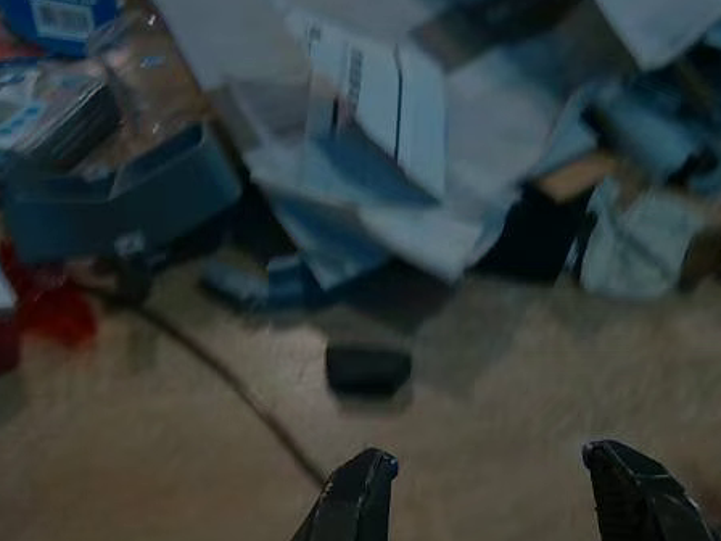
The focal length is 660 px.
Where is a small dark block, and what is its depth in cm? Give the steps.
Location: (367, 367)
Endpoints: (325, 371), (411, 371)
Apparent size = 411 - 325 = 86 px
Actual size ≈ 3.4 cm
Depth = focal length × actual size / apparent size = 660 × 3.4 / 86 = 26.1 cm
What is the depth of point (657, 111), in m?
0.389
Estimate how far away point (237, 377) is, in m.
0.261
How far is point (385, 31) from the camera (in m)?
0.341
